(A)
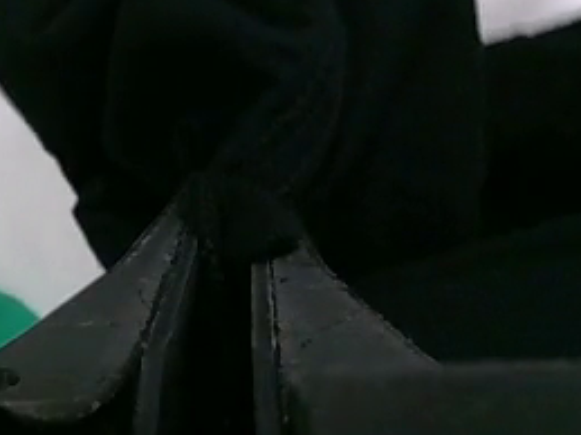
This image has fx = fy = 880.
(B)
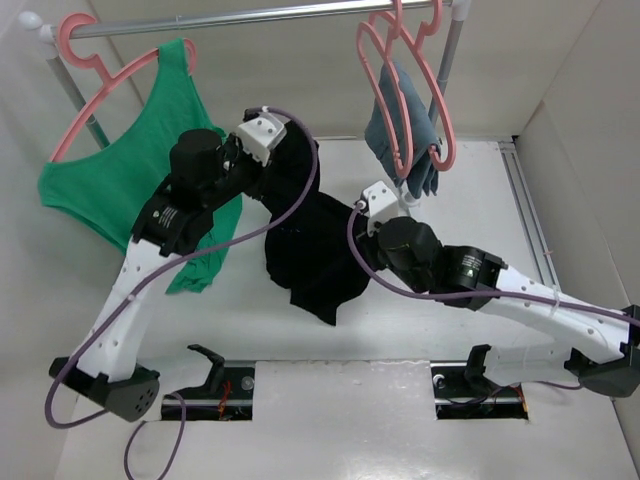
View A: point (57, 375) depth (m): 0.076
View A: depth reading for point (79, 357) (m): 0.081
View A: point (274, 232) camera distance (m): 0.121
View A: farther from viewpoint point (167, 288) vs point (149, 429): point (167, 288)
